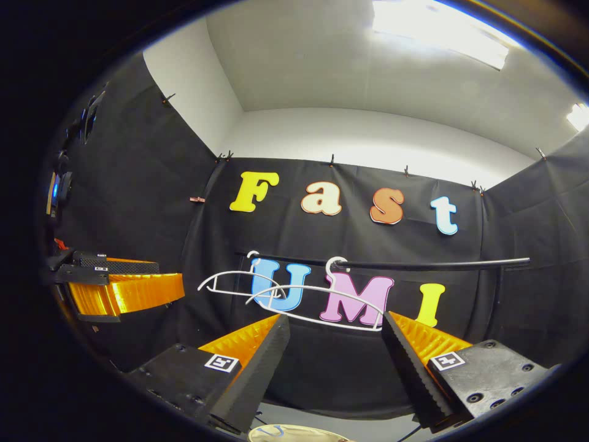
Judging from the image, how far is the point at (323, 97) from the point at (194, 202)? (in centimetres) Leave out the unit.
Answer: 198.2
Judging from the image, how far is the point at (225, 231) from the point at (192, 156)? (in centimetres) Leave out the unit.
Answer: 65.0
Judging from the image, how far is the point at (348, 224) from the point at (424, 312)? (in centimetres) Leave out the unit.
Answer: 69.5
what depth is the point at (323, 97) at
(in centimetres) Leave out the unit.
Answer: 194.6
